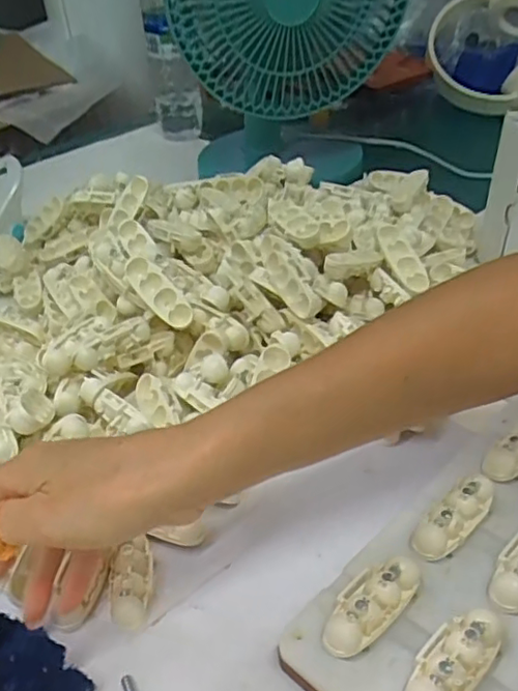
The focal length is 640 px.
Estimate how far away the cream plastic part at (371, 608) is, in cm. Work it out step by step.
Endpoints: (413, 561), (325, 650)
Actual span ≈ 6.3 cm
Span in the image = √((413 - 325)² + (650 - 561)²) = 125 px
Depth = focal length · actual span / span in the image = 640 · 6.3 / 125 = 32.3 cm
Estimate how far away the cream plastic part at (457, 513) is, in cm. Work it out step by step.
Endpoints: (487, 477), (420, 556)
Actual span ≈ 5.7 cm
Span in the image = √((487 - 420)² + (556 - 477)²) = 104 px
Depth = focal length · actual span / span in the image = 640 · 5.7 / 104 = 35.1 cm
